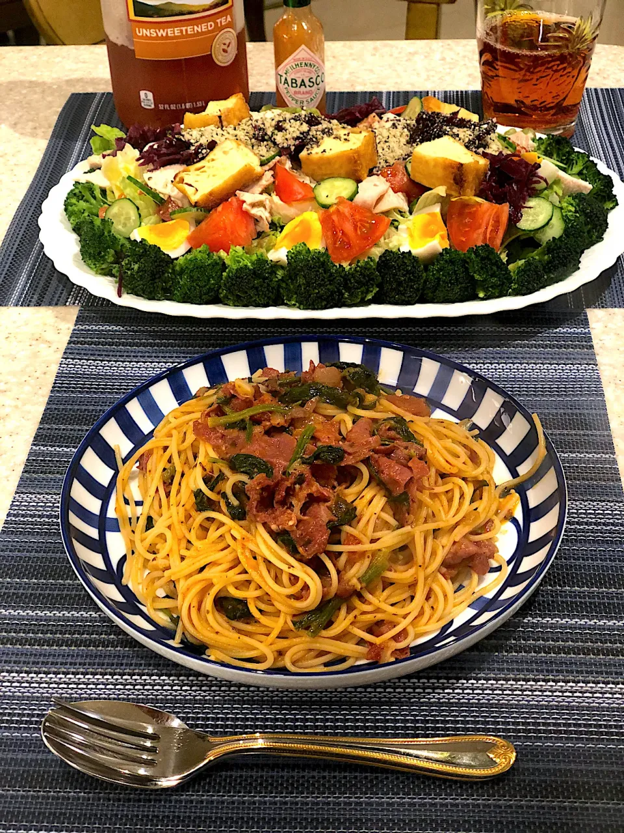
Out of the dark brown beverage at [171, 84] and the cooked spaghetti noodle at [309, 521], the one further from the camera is the dark brown beverage.
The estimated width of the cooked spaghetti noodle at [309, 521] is 187 mm.
